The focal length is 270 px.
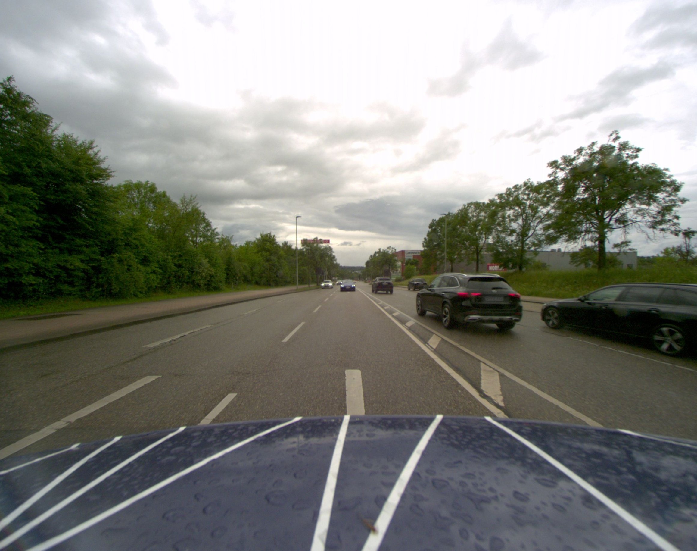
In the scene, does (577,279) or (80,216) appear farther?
(577,279)

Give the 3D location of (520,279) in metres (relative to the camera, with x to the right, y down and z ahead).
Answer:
(17.71, 0.43, 28.34)

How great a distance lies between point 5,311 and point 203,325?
980cm

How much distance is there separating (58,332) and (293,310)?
8.37 m

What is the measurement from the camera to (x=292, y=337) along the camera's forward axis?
7727mm

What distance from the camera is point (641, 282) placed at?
1671 centimetres

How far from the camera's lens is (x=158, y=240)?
2194cm

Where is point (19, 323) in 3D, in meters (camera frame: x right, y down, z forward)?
(-11.95, 1.72, 9.90)

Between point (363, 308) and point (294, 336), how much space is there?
7560 millimetres

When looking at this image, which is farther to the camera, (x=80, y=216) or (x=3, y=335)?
(x=80, y=216)

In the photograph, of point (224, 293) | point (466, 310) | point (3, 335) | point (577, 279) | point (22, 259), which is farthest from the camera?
point (224, 293)

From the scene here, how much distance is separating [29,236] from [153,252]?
8.99m

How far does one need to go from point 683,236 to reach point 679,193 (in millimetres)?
4660

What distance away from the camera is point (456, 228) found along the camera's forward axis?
4098 cm

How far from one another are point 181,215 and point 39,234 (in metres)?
10.3

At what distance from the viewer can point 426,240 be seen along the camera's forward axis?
55.1 m

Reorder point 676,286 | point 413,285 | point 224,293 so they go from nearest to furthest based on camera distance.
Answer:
point 676,286 < point 224,293 < point 413,285

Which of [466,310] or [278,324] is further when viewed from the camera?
[278,324]

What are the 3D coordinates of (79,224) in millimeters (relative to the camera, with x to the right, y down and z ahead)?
(-14506, -2718, 14768)

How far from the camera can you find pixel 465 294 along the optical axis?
701 cm

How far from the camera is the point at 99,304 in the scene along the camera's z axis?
52.4ft

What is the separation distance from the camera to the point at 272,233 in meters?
49.3

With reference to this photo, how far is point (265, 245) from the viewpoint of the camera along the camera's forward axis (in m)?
47.5
